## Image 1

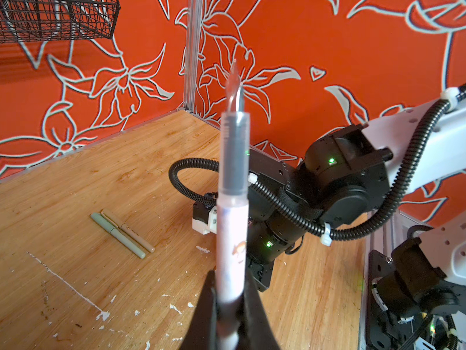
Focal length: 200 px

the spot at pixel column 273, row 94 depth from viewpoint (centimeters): 64.2
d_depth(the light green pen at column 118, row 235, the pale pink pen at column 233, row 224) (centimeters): 29.3
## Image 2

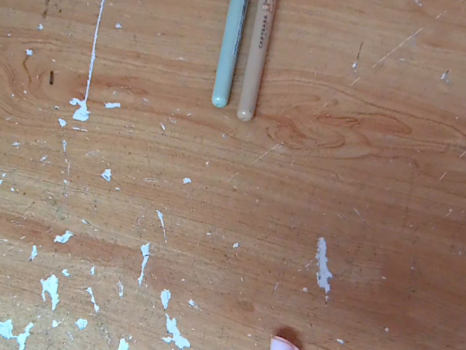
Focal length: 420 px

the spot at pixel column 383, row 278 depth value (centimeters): 23.0
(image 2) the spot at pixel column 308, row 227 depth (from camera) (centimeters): 24.0
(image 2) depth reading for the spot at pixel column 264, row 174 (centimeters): 25.1
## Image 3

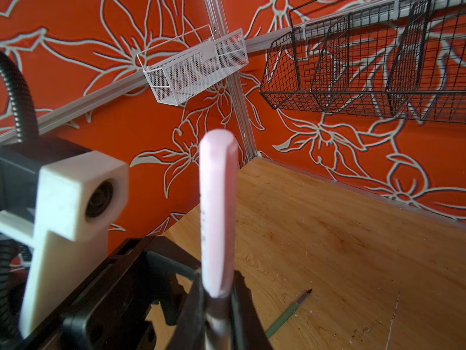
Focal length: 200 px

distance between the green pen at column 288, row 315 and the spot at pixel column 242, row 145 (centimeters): 58.5
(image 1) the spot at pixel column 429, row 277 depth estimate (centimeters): 30.0
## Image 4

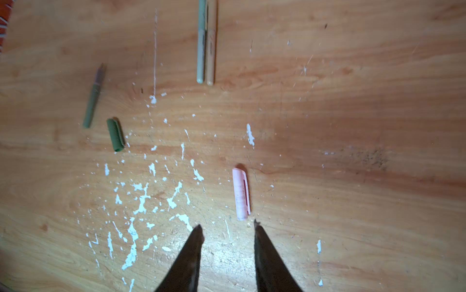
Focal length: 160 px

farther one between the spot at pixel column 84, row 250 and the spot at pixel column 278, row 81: spot at pixel column 84, row 250
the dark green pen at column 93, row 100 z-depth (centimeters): 31.2
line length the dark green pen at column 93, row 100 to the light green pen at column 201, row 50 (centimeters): 23.2
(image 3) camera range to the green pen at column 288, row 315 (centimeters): 38.8
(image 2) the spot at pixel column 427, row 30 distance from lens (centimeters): 27.3
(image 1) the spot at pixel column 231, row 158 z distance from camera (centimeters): 6.8
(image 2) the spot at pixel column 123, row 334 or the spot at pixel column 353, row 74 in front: spot at pixel column 123, row 334
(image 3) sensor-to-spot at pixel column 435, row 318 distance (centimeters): 34.2
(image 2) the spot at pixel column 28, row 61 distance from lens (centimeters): 28.1
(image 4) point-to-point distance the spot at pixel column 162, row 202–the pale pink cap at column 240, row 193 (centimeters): 12.2
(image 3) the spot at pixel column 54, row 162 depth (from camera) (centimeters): 7.2
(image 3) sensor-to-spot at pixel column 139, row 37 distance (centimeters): 49.6
